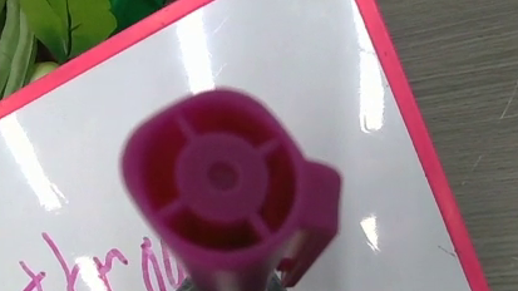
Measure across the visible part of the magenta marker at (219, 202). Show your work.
Real span ≈ 2.3 cm
Edge pixels: (165, 244), (297, 143)
Span in pixels = √((297 − 165)² + (244 − 143)²) = 166 px
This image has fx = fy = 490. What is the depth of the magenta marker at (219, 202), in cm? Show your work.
Distance = focal length × real span / span in pixels = 490 × 2.3 / 166 = 6.8 cm
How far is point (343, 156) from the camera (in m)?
0.176
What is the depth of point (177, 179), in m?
0.066
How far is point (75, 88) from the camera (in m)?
0.177
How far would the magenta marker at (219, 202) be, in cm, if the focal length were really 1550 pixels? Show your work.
Distance = focal length × real span / span in pixels = 1550 × 2.3 / 166 = 21.5 cm
